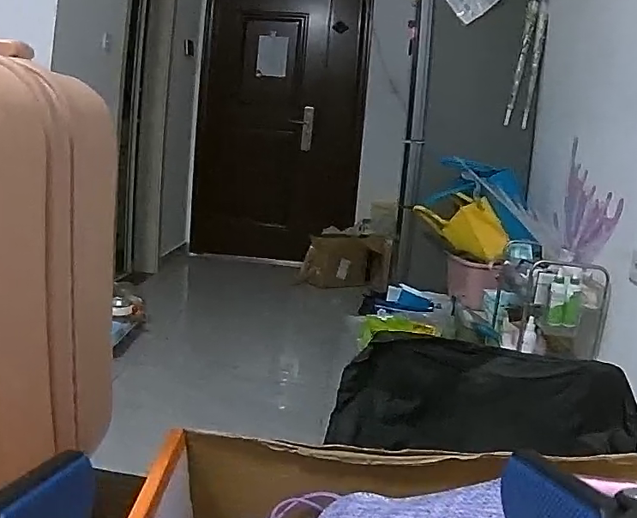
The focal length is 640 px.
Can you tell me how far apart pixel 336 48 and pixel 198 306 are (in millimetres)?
2100

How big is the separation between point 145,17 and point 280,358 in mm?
2136

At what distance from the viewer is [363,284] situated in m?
3.99

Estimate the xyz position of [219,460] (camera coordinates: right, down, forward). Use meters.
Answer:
(-0.047, 0.095, 0.291)

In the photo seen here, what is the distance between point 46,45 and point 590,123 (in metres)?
2.00

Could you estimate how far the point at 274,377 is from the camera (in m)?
2.52

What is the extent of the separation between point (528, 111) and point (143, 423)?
199.9 centimetres

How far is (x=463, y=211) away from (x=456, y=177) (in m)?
0.26

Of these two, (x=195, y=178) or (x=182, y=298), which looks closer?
(x=182, y=298)

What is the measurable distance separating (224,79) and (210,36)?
1.086 feet

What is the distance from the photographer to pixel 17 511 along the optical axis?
3.75 inches

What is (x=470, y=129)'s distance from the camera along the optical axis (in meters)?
2.67

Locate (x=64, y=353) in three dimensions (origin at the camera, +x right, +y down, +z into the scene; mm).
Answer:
(-113, 41, 269)

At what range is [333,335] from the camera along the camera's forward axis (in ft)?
10.17

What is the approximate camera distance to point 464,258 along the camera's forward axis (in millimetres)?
2438

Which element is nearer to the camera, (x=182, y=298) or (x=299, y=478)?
(x=299, y=478)

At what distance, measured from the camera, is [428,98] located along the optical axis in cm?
264.7

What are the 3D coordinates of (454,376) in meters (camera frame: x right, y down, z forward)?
(0.220, 0.187, 1.004)

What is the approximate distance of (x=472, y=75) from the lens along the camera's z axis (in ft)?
8.61

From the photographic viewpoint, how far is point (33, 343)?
24.0cm

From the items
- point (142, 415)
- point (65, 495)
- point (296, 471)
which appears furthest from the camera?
point (142, 415)

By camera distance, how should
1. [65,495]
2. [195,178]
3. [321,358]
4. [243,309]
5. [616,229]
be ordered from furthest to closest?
[195,178]
[243,309]
[321,358]
[616,229]
[65,495]

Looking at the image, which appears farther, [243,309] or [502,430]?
[243,309]
